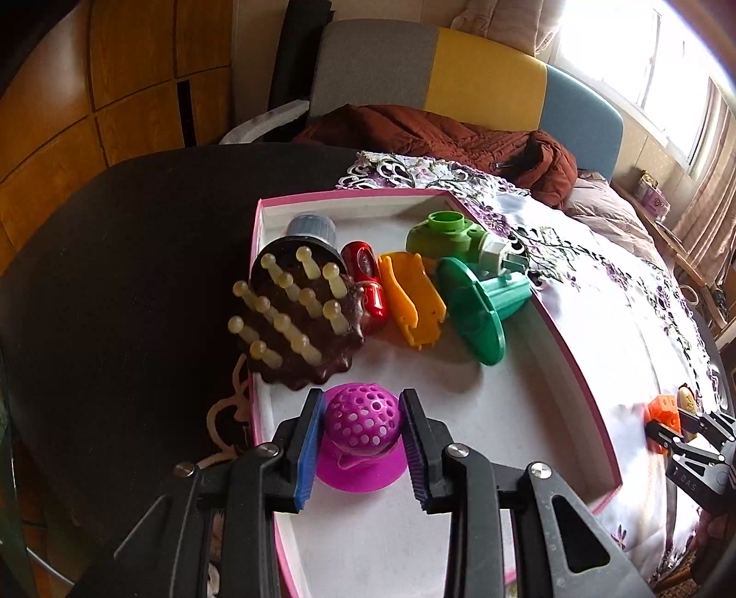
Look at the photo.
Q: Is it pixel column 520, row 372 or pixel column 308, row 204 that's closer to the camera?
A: Pixel column 520, row 372.
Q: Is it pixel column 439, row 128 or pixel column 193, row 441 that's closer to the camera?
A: Pixel column 193, row 441.
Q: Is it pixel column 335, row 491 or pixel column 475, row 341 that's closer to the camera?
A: Pixel column 335, row 491.
